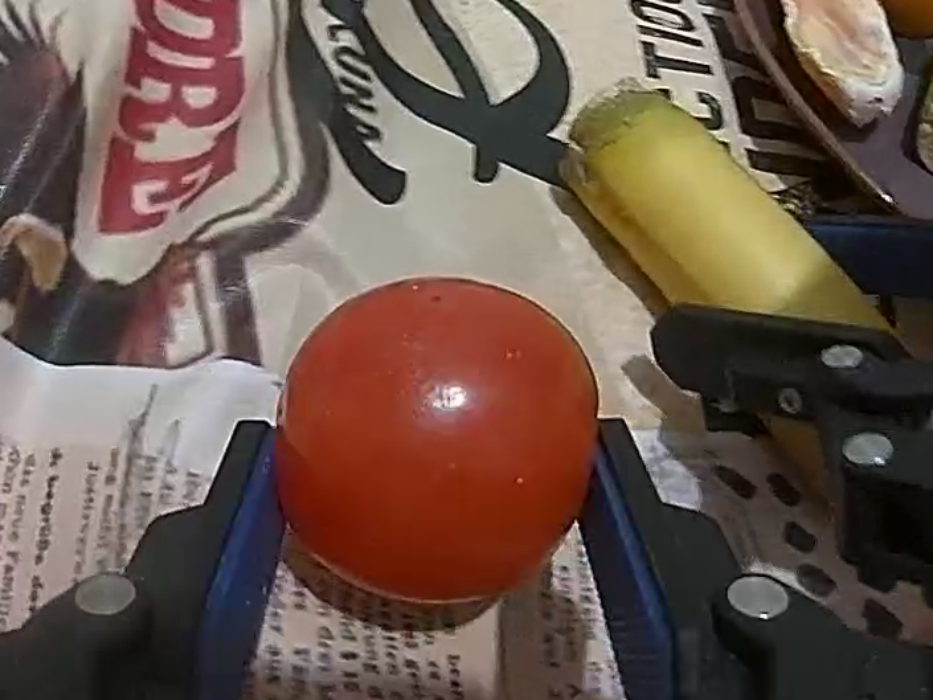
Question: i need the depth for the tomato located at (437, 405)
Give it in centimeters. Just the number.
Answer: 10.0

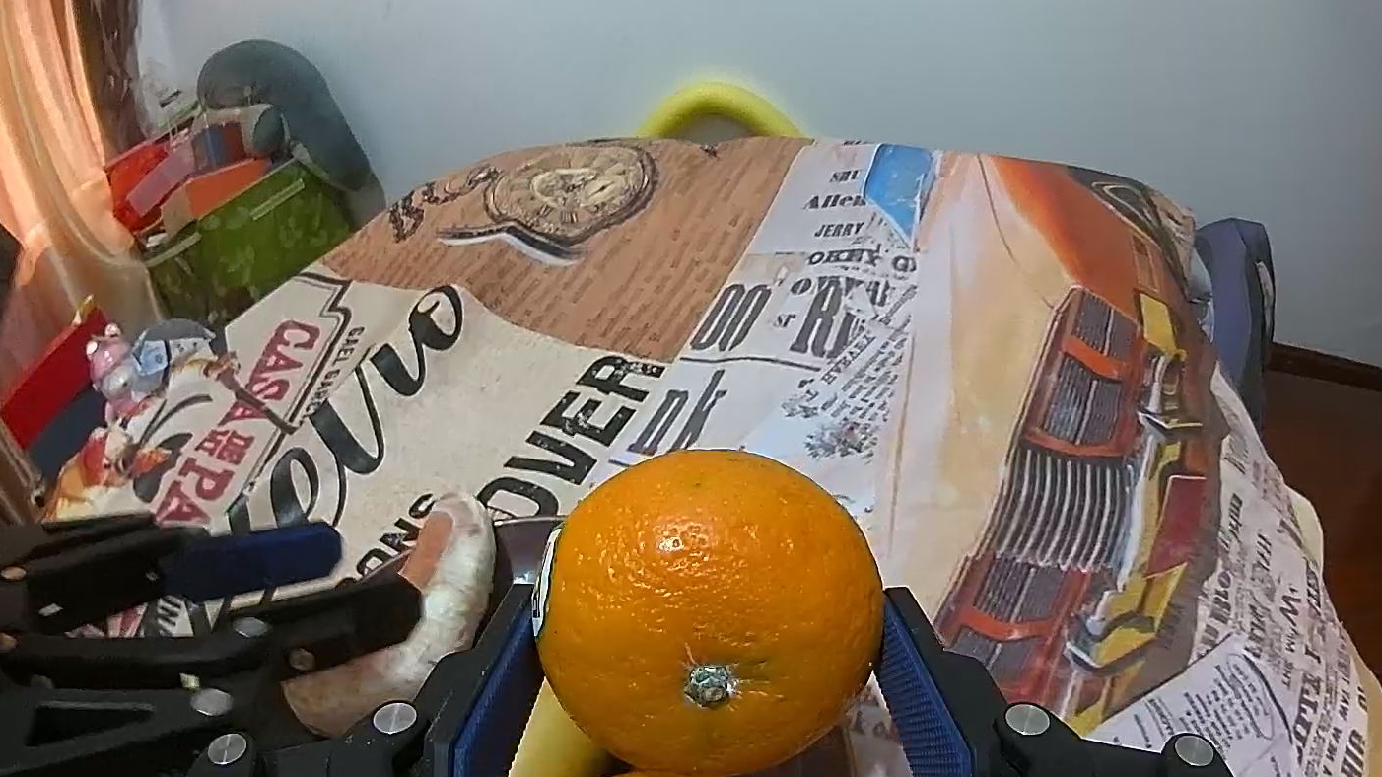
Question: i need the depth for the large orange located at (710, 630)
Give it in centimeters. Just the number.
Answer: 8.7

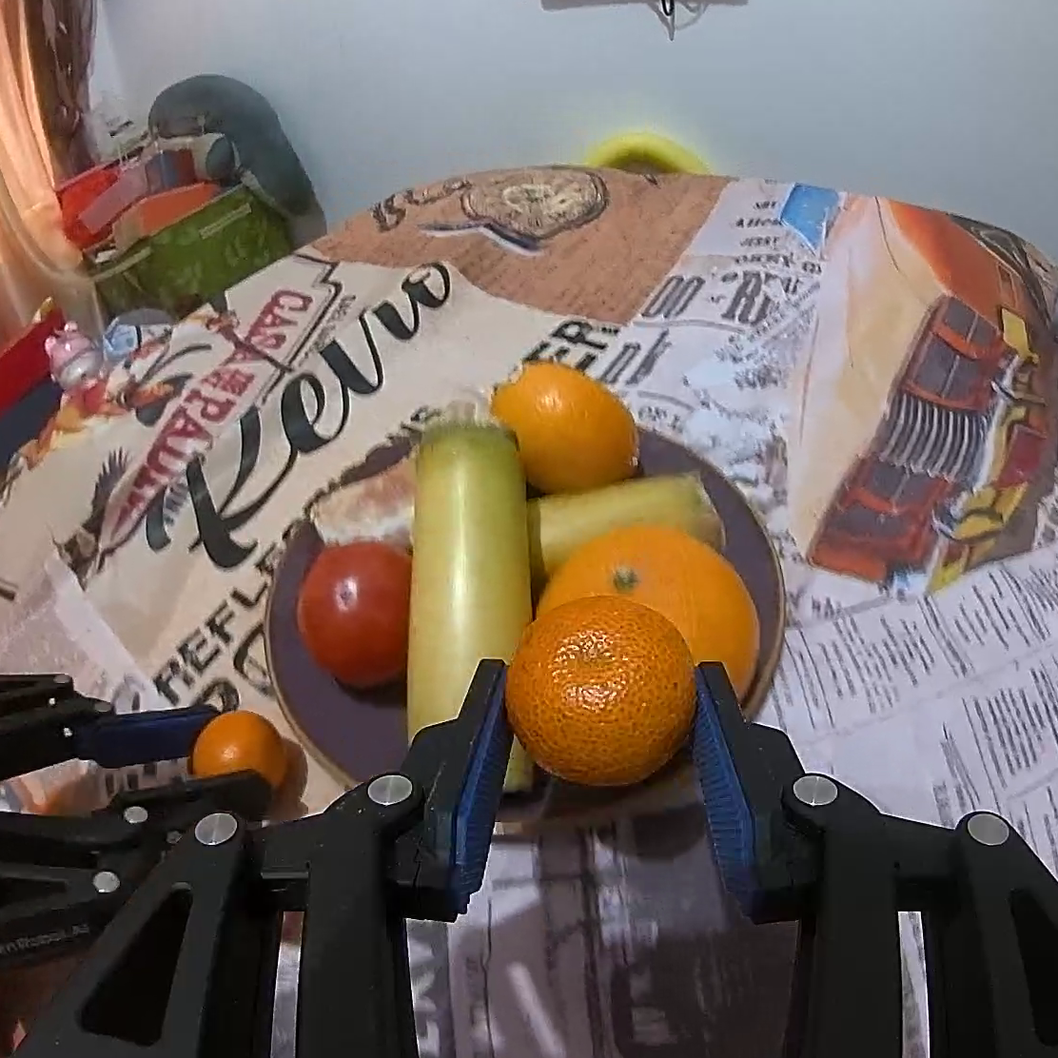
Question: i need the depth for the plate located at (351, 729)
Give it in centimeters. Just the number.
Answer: 17.5

